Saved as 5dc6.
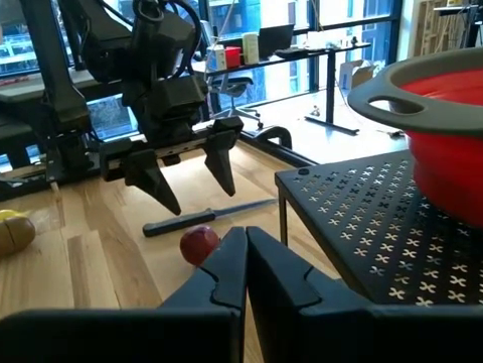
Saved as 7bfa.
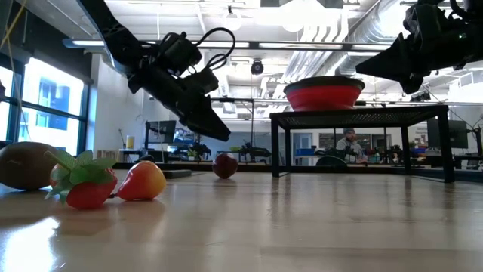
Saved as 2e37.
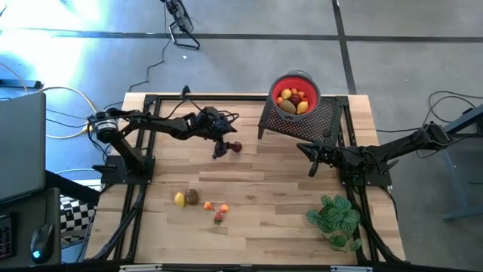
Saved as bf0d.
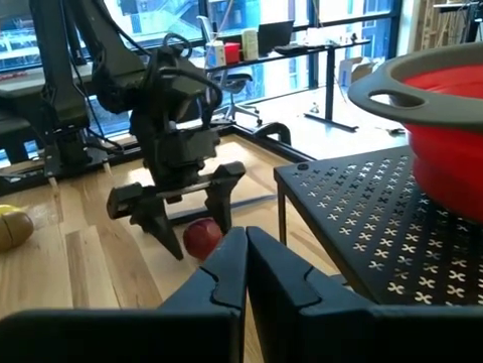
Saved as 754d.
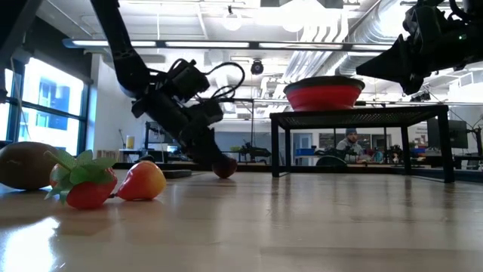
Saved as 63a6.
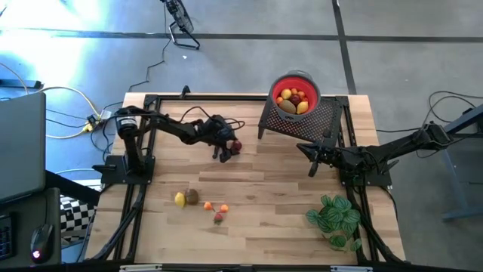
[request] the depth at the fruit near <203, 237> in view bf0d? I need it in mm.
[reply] 375 mm.
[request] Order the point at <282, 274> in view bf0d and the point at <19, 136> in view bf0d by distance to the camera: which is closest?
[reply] The point at <282, 274> in view bf0d.
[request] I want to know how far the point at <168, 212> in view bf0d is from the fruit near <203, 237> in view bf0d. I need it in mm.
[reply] Looks like 144 mm.
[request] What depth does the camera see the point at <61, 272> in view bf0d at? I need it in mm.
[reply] The camera is 388 mm from the point at <61, 272> in view bf0d.
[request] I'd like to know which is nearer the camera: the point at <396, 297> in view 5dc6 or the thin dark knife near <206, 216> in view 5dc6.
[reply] The closer one is the point at <396, 297> in view 5dc6.
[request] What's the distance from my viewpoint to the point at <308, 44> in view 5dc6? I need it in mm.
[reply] Looks like 2901 mm.
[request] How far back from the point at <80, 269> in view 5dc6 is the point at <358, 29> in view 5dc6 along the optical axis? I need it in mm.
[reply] Something like 4397 mm.
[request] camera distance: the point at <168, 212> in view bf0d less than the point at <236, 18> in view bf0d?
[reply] yes
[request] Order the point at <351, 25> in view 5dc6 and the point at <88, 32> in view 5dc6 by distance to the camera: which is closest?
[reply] The point at <88, 32> in view 5dc6 is closest.
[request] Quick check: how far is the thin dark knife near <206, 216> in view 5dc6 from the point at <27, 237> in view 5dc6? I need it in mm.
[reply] About 258 mm apart.
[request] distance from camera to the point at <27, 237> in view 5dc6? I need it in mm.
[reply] Its depth is about 442 mm.
